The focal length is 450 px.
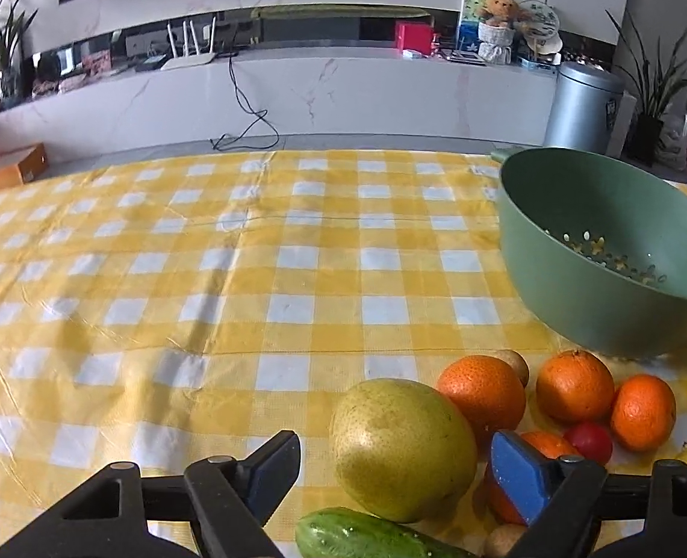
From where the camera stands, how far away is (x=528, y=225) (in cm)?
23.8

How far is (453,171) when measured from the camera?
473mm

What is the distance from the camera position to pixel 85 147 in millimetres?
1620

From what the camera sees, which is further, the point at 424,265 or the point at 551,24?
the point at 551,24

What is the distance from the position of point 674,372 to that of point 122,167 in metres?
0.608

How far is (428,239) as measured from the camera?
0.366m

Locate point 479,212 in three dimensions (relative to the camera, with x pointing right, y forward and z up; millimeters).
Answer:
(125, 403, 64)

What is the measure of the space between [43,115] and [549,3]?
2.162 m

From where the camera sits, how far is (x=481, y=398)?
19.6cm

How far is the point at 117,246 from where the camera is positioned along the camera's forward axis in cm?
36.6

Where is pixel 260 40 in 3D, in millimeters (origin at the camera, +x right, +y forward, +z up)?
(-364, 1659, 992)

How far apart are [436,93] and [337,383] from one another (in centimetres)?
156.0

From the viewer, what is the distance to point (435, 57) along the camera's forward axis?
60.81 inches

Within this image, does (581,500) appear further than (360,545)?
No

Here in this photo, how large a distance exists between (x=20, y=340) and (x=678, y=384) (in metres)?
0.483

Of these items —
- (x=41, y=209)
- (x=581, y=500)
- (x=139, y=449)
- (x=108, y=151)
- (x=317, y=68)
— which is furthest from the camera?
(x=108, y=151)

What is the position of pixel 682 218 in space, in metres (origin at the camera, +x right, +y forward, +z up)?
(0.283, 0.300, 0.061)

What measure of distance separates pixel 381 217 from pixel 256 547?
34.8cm

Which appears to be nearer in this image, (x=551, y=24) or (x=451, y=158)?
(x=451, y=158)

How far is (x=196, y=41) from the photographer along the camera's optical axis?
62.32 inches

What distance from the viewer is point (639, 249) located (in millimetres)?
337

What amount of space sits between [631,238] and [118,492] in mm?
411

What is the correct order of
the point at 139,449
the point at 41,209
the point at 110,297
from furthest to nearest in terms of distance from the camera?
the point at 41,209
the point at 110,297
the point at 139,449
